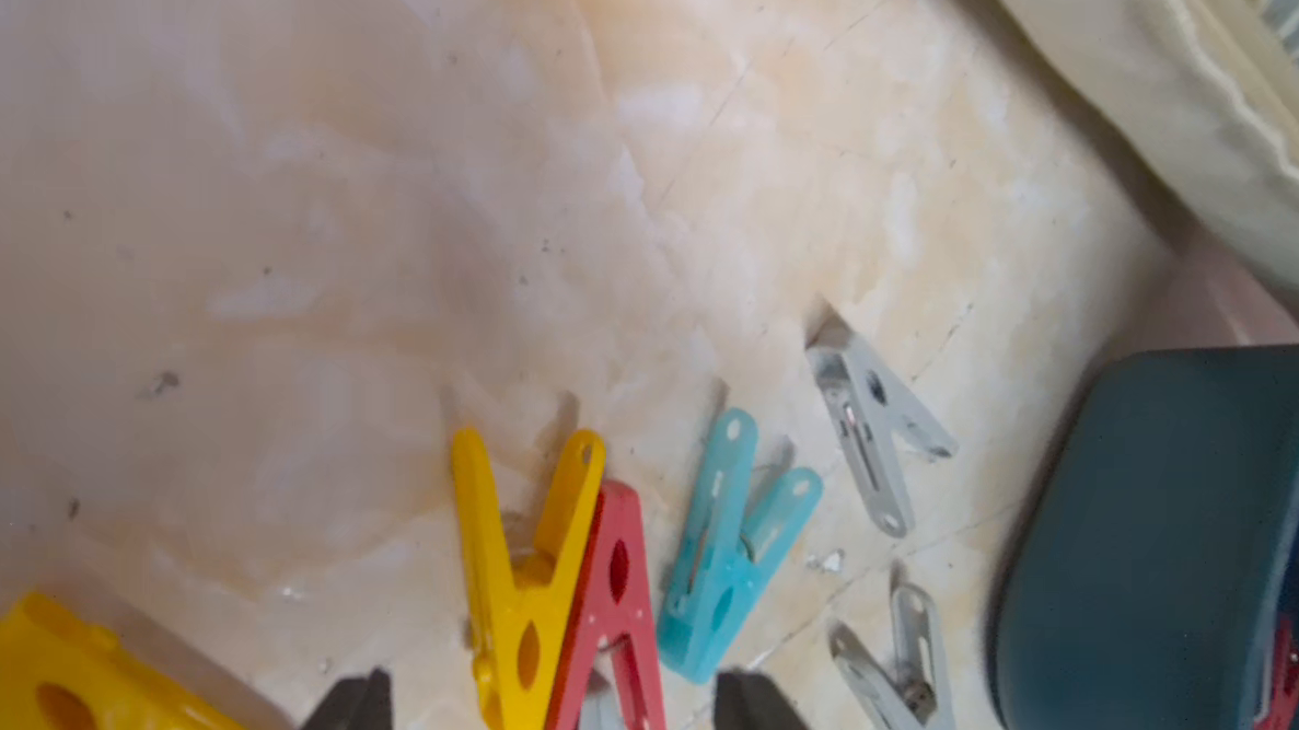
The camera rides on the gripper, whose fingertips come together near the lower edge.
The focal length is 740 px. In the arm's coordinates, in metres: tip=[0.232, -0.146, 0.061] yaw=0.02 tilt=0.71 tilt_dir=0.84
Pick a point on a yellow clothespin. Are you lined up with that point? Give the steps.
Yellow clothespin: at (518, 594)
Spot straight below the gripper: (406, 590)
Error right in the picture ≈ 0.017 m
Error up in the picture ≈ 0.000 m
Picture right, in the arm's axes = (cos(yaw), sin(yaw)) = (cos(0.02), sin(0.02)) = (1.000, 0.020)
Picture up, in the arm's axes = (-sin(yaw), cos(yaw)) = (-0.020, 1.000)
Move = error right · picture right + error up · picture up = 0.017 · (1.000, 0.020) + 0.000 · (-0.020, 1.000) = (0.017, 0.000) m
New position = tip + move = (0.232, -0.146) + (0.017, 0.000) = (0.249, -0.146) m
Distance to move = √(0.017² + 0.000²) = 0.017 m
Lined up (within 0.02 m)? 0.017 < 0.02, so yes
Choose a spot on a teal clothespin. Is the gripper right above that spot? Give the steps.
Teal clothespin: at (737, 548)
Spot straight below the gripper: (406, 590)
Error right in the picture ≈ 0.077 m
Error up in the picture ≈ -0.003 m
Picture right, in the arm's axes = (cos(yaw), sin(yaw)) = (cos(0.02), sin(0.02)) = (1.000, 0.020)
Picture up, in the arm's axes = (-sin(yaw), cos(yaw)) = (-0.020, 1.000)
Move = error right · picture right + error up · picture up = 0.077 · (1.000, 0.020) + (-0.003) · (-0.020, 1.000) = (0.077, -0.001) m
New position = tip + move = (0.232, -0.146) + (0.077, -0.001) = (0.309, -0.147) m
Distance to move = √(0.077² + (-0.001)²) = 0.077 m
Lined up (within 0.02 m)? 0.077 ≥ 0.02, so no
